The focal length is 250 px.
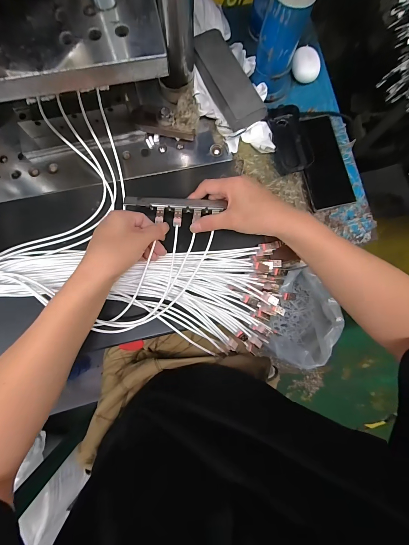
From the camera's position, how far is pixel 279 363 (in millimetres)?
1228

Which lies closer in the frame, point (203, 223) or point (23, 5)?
point (23, 5)

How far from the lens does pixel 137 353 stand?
56.5 cm

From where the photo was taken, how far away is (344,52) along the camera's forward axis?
50.68 inches

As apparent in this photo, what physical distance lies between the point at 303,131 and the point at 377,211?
95.9cm

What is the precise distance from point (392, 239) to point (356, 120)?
0.77 m

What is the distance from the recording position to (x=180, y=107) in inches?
14.64

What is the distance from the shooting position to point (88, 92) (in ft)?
1.22

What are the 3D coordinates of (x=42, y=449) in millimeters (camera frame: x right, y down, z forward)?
(-523, 572, 812)

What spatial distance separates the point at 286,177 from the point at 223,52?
206 mm

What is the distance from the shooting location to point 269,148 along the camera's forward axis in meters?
0.41

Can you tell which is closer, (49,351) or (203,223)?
(49,351)

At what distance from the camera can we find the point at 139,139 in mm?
420

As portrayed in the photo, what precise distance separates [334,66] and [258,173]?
1450mm

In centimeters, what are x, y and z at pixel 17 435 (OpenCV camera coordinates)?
(-19.8, 17.3, 26.6)

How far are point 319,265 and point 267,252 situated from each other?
8.1cm

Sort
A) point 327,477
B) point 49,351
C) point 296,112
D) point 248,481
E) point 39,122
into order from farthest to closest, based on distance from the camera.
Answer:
point 296,112 → point 39,122 → point 49,351 → point 248,481 → point 327,477

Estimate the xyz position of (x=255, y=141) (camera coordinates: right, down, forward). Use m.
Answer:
(0.086, -0.219, 0.421)

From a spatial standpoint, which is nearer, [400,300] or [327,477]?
[327,477]

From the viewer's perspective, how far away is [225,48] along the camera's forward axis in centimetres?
37.9

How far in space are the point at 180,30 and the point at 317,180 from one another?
0.30 meters

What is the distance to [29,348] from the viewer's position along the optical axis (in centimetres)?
27.4

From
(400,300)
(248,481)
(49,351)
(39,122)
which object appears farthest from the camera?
(39,122)
